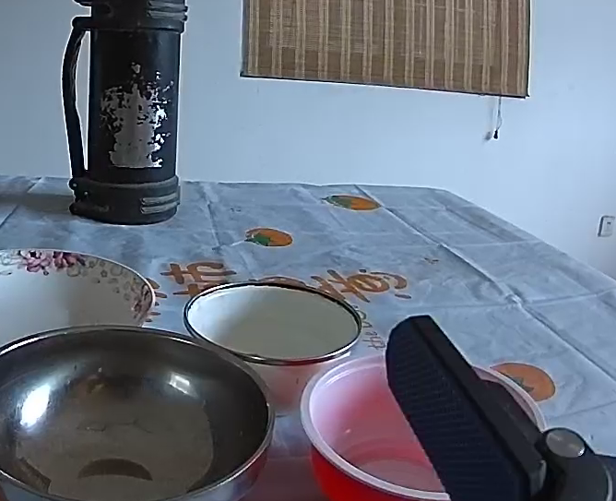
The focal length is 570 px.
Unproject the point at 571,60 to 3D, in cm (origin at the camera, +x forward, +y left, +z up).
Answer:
(214.5, -116.9, 72.5)

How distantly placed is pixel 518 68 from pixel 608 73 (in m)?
0.528

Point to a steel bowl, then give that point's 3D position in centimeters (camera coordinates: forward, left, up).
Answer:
(113,434), at (24.8, 8.6, -8.9)

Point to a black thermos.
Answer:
[132, 83]

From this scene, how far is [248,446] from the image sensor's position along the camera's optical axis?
0.212 m

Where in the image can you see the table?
(561, 286)

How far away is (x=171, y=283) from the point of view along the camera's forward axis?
1.552 feet

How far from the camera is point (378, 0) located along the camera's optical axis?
190.6cm

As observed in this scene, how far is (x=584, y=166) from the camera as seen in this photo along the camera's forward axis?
90.73 inches

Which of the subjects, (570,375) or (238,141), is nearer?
(570,375)

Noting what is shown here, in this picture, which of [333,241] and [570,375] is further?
[333,241]

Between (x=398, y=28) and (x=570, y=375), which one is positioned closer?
(x=570, y=375)

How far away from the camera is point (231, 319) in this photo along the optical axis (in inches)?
14.40

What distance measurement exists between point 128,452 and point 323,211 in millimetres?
549

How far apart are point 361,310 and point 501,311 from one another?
132 millimetres

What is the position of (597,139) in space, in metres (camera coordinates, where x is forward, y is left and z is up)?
(2.285, -1.329, 0.417)

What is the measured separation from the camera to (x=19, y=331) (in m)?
0.354

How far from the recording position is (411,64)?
200.3 centimetres

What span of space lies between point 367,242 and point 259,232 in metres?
0.125

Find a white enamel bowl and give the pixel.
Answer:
(270, 323)

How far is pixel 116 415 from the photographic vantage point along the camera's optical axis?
0.253 meters

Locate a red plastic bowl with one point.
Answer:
(367, 461)
